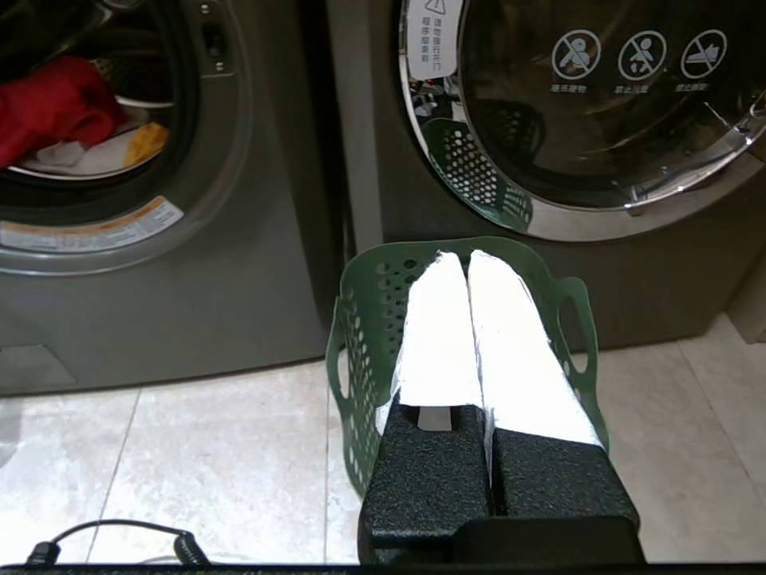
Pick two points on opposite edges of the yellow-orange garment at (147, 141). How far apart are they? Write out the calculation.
Physical size ≈ 7.3 cm
Opposite edges: (135, 164), (158, 123)
Size in pixels = √((158 - 135)² + (164 - 123)²) = 47 px
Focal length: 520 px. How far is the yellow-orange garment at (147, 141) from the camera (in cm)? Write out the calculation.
Depth = focal length × physical size / size in pixels = 520 × 7.3 / 47 = 80.8 cm
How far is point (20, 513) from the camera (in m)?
0.764
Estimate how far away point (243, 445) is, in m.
0.842
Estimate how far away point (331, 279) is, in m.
0.827
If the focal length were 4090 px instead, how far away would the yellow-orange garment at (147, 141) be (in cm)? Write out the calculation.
Depth = focal length × physical size / size in pixels = 4090 × 7.3 / 47 = 635.3 cm
